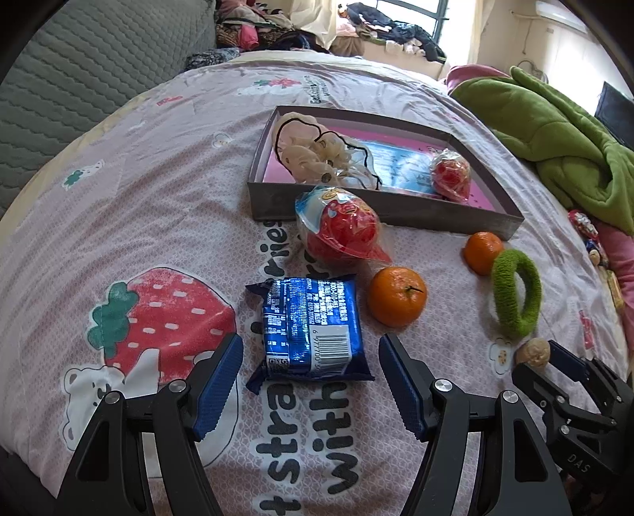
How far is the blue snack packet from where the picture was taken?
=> Along the camera's viewing axis, the blue snack packet is 0.123 m out.
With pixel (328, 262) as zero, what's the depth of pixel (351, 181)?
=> Relative to pixel (328, 262), pixel (351, 181) is further back by 0.049 m.
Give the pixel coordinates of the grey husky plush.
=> I can't answer that: there isn't a grey husky plush in the photo.
